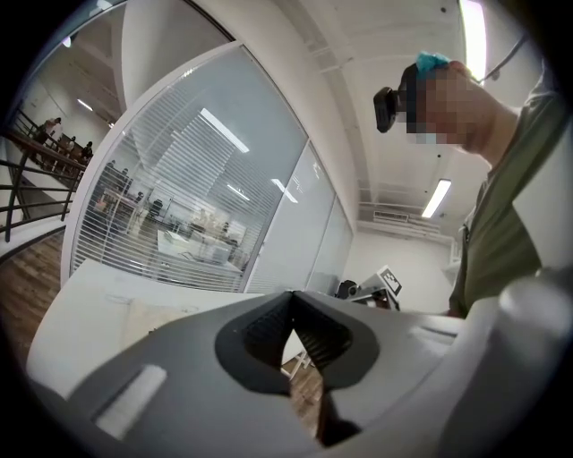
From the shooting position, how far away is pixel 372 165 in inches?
86.30

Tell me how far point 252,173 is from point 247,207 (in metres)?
0.239

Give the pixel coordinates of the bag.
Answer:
[149, 316]

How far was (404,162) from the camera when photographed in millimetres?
1799

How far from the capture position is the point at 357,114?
4.867 feet

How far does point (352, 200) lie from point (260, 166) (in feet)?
7.869

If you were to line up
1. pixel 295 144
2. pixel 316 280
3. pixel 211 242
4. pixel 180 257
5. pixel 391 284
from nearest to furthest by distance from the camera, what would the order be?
pixel 391 284 < pixel 180 257 < pixel 211 242 < pixel 295 144 < pixel 316 280

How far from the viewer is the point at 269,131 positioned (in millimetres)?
897

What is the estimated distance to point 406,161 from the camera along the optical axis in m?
1.762

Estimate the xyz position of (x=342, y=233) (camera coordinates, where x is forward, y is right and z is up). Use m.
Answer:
(2.589, 1.091, -0.131)

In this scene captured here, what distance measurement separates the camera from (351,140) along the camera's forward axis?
2040 mm

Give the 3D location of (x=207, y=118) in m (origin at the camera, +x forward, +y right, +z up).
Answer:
(0.563, -0.448, 0.607)

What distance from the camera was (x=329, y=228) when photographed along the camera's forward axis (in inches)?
80.30

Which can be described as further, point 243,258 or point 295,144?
point 295,144

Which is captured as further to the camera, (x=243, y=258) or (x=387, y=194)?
(x=387, y=194)

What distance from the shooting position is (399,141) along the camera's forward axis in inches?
60.86

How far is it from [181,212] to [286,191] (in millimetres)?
813

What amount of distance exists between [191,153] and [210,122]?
0.220m
